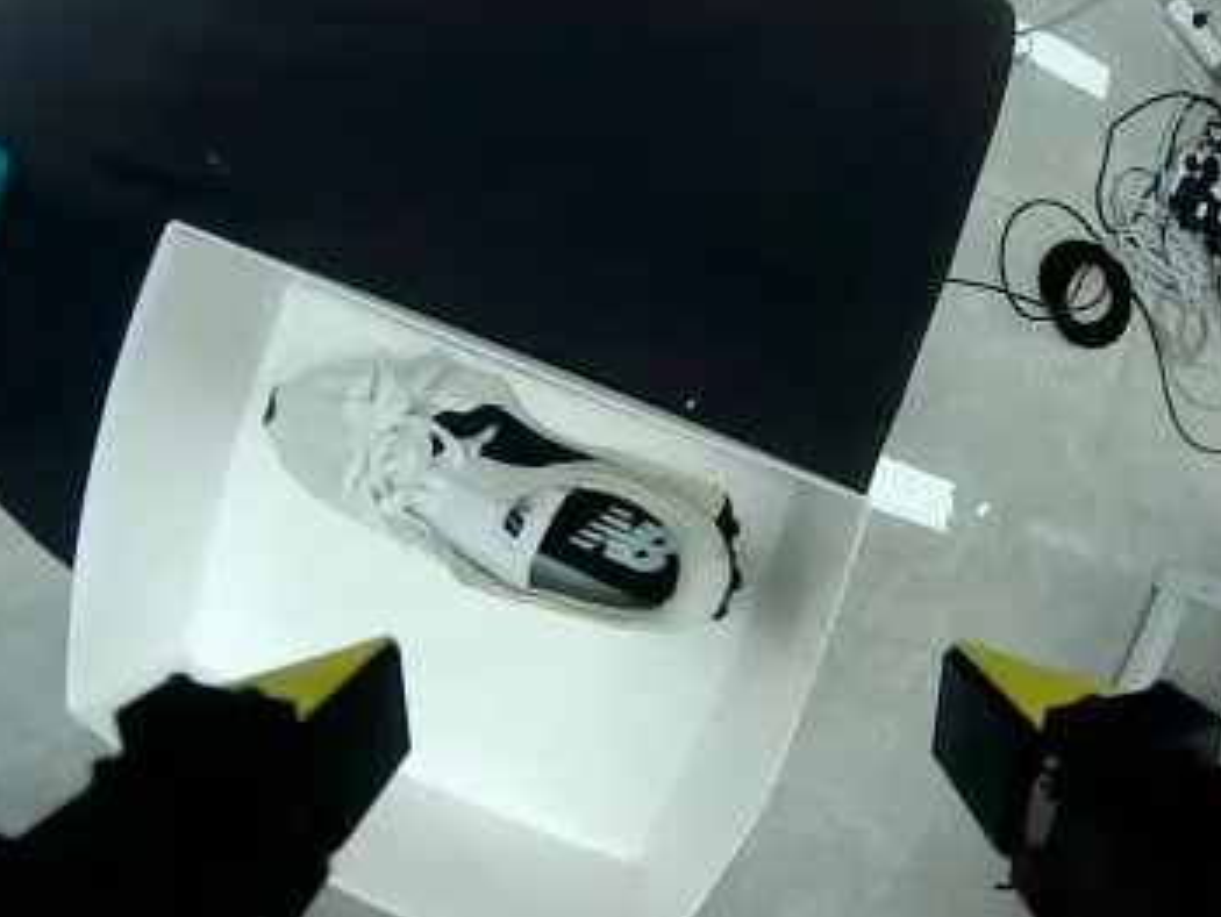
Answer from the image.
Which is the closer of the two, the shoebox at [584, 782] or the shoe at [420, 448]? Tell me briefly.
The shoe is closest.
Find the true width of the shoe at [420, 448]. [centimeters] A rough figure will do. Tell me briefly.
Approximately 9 centimetres.
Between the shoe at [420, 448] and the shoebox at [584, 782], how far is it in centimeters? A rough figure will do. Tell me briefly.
25 centimetres or so.
